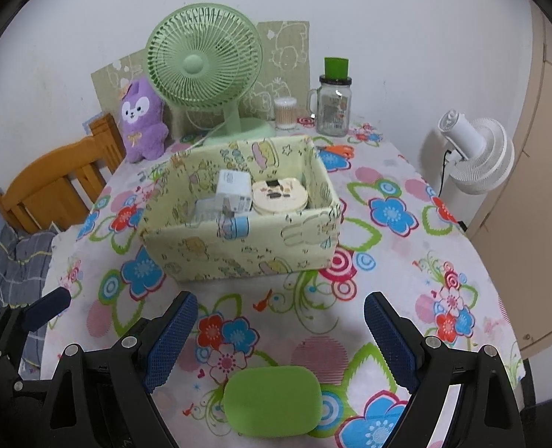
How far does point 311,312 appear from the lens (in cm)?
22.8

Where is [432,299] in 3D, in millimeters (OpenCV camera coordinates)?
(188, 90, 216)

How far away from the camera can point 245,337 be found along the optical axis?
0.214m

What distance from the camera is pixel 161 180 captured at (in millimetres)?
250

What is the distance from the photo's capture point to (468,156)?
1.643 feet

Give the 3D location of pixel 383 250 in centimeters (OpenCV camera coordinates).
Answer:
(14.0, 3.4, 27.3)

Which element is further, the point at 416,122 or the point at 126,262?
the point at 416,122

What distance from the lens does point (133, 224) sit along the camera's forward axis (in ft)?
1.134

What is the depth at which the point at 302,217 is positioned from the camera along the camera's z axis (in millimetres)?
192

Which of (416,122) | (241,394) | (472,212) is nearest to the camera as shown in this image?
(241,394)

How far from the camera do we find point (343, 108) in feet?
1.440

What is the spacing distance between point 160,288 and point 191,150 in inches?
7.52

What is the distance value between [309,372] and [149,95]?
24.18 inches

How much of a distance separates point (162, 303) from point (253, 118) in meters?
0.485

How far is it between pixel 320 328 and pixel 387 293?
90 millimetres

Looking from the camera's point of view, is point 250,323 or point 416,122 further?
point 416,122

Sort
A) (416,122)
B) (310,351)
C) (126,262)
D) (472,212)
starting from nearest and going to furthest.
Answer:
(310,351) < (126,262) < (416,122) < (472,212)

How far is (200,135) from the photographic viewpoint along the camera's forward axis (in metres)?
0.556

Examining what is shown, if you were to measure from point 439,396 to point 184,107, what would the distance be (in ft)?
1.604

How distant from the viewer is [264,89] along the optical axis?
528 millimetres

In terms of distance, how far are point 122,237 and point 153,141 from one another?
271 millimetres

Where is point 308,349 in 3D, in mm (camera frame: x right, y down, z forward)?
(32, 124, 201)

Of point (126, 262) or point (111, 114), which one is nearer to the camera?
point (126, 262)
